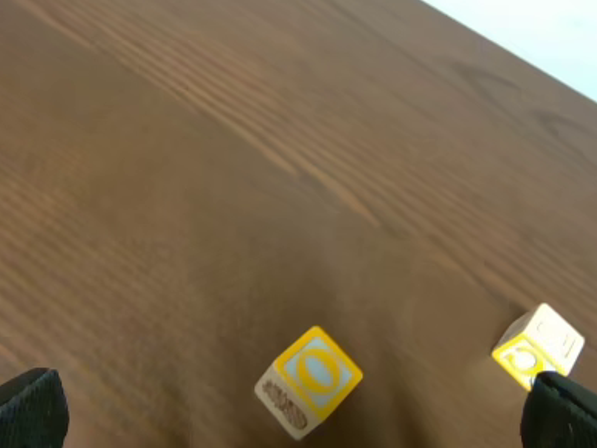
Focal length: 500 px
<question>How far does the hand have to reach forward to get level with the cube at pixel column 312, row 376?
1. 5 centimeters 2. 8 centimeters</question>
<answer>2</answer>
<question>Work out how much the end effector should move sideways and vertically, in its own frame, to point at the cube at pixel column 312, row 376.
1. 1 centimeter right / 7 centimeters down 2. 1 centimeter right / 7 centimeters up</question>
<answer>1</answer>
